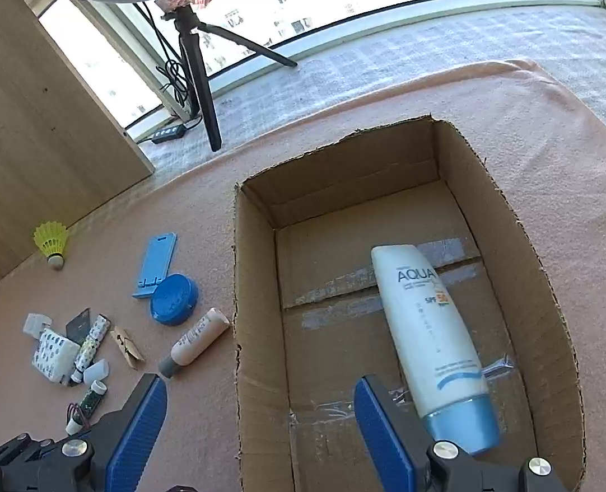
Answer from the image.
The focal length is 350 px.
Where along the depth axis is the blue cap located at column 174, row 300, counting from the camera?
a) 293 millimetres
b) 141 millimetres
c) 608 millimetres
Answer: a)
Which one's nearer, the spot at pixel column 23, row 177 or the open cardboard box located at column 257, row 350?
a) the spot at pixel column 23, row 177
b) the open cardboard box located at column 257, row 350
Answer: b)
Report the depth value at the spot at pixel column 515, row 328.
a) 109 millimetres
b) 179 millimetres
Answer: b)
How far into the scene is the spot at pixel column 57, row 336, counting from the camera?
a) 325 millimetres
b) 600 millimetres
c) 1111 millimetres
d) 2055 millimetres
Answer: a)
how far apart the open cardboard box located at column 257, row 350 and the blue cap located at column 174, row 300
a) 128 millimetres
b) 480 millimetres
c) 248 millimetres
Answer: a)
